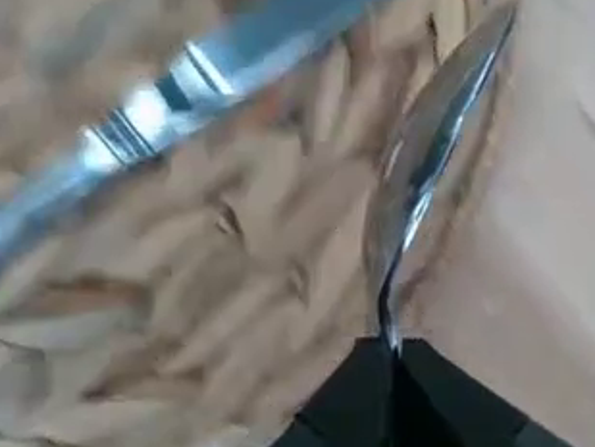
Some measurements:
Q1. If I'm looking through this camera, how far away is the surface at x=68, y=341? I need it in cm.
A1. Estimated at 15 cm.

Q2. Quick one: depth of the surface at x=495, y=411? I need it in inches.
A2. Maybe 3 in.

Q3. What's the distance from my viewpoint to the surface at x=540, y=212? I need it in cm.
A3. Approximately 17 cm.

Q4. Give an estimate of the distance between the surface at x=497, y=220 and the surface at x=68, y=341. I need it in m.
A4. That's roughly 0.11 m.

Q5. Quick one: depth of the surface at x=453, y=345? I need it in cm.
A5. Looks like 16 cm.

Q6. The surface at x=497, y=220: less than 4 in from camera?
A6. no

